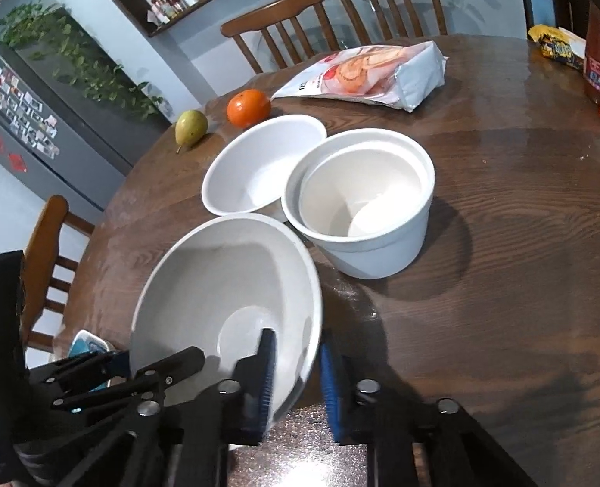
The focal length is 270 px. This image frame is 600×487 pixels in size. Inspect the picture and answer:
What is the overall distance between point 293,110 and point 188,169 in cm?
17.7

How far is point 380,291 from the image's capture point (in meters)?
0.16

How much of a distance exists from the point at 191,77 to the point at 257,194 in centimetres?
128.5

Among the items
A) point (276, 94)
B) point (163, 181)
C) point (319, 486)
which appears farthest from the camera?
point (163, 181)

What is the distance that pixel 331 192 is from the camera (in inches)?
6.96

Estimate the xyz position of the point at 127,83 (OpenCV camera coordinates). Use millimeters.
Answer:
(-856, -841, 959)

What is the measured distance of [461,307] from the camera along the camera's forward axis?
5.33 inches

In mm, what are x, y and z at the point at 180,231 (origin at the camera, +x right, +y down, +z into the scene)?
(-140, -17, 291)

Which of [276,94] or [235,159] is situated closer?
[235,159]

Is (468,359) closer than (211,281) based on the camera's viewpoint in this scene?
Yes

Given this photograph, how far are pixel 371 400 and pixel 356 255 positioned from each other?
7.5 centimetres

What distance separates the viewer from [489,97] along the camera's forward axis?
21.3cm

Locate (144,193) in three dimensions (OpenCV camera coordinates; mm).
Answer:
(-273, -95, 409)

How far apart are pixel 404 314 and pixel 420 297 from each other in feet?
0.05

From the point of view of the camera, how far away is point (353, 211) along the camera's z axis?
190 mm

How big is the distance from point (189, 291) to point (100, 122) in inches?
48.65

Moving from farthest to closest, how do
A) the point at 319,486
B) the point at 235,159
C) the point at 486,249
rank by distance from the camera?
the point at 235,159
the point at 486,249
the point at 319,486

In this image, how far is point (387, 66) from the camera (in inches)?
8.05

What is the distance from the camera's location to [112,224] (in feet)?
1.39

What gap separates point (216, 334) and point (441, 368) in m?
0.15

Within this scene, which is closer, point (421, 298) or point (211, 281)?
point (421, 298)

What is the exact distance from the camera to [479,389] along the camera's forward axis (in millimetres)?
106

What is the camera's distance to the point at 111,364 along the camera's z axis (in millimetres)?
138
